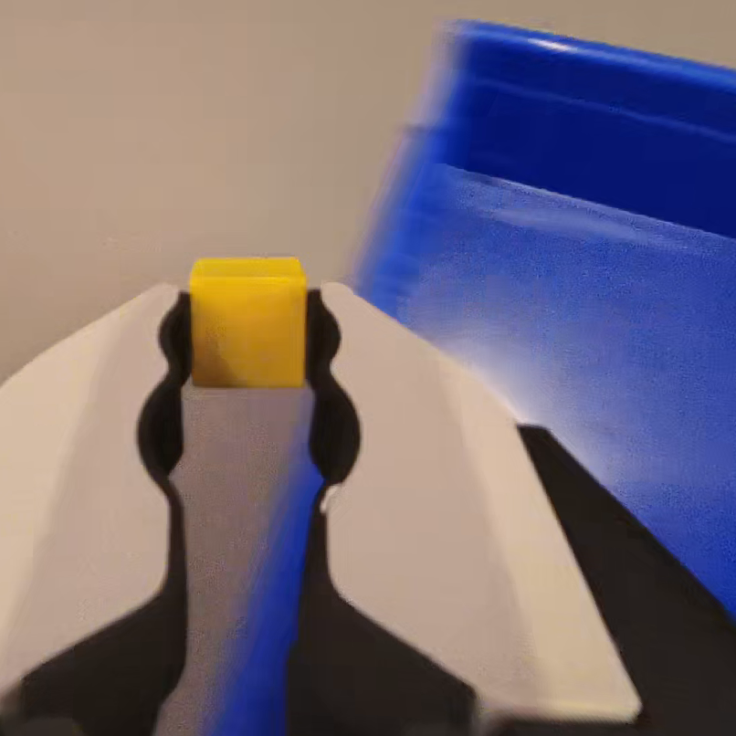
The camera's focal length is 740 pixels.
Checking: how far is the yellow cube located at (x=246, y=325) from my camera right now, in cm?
Close to 13.0 centimeters.

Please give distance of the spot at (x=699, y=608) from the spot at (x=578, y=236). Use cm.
approx 26.3 centimeters

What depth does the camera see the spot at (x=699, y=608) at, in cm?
7.8 centimeters, roughly.

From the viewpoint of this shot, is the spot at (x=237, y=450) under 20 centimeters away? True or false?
false

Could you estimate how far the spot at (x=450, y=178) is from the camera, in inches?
About 12.8 inches from the camera.

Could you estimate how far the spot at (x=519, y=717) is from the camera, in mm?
Roughly 66 millimeters.

